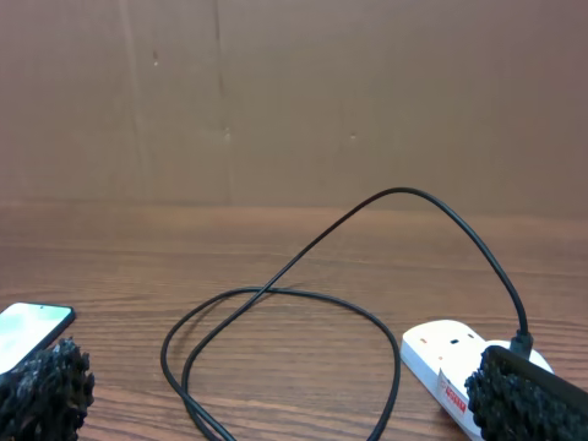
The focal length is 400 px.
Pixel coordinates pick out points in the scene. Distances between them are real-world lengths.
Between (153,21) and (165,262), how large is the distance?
0.342 meters

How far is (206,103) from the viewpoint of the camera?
59.2cm

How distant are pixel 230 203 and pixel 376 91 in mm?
285

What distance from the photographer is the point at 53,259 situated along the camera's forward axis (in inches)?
19.80

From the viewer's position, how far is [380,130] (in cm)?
57.7

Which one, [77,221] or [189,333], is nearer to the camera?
[189,333]

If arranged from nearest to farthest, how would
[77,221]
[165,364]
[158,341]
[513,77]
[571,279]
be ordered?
[165,364] < [158,341] < [571,279] < [513,77] < [77,221]

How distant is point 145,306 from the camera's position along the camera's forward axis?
0.413m

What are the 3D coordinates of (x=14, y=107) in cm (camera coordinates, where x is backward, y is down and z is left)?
(-63.0, -18.4, 45.4)

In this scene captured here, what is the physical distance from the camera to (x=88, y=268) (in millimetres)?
480

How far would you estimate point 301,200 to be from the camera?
0.636m

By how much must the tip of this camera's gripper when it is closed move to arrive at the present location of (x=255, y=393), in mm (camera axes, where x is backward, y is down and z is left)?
(-217, 102, 28)

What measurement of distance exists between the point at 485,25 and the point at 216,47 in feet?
1.177

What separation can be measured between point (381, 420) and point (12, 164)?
71.4cm

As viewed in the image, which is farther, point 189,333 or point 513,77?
point 513,77

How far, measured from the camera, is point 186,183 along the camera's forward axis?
0.648 metres

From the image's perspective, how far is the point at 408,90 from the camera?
0.550 metres

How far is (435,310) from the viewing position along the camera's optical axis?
15.78 inches

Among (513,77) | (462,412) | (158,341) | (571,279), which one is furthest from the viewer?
(513,77)

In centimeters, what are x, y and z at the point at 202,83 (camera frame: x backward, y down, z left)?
(-58.1, -20.1, 13.4)

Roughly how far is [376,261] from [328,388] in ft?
0.671

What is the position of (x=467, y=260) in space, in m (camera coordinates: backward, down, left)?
(-0.484, 0.048, -0.210)

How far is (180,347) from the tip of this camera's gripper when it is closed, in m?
0.294

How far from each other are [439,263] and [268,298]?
0.691ft

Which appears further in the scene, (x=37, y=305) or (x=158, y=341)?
(x=37, y=305)

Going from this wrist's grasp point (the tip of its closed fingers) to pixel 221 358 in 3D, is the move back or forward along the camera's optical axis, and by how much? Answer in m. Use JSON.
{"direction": "forward", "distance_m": 0.251}

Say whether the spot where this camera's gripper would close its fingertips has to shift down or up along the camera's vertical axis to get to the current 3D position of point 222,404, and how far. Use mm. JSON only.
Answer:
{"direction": "down", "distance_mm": 106}
